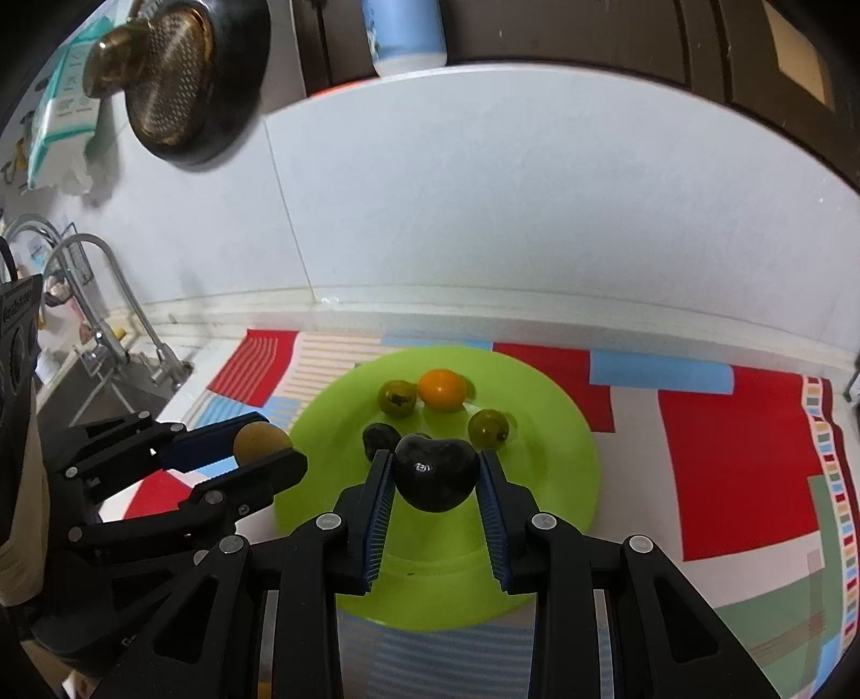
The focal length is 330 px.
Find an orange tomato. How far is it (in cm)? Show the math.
Pixel: (441, 389)
Edges: (419, 379), (464, 401)
Size in pixels = √((464 − 419)² + (401 − 379)²) = 50 px
True size ≈ 3.8 cm
Distance = focal length × true size / size in pixels = 330 × 3.8 / 50 = 25.1 cm
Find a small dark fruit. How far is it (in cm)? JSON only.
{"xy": [379, 439], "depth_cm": 21.5}
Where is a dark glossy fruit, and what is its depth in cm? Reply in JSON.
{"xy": [435, 470], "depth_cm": 10.5}
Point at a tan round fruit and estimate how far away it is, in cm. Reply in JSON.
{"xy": [259, 439], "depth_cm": 14.3}
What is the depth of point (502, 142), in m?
0.188
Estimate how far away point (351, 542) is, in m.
0.072
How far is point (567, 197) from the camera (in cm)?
20.4
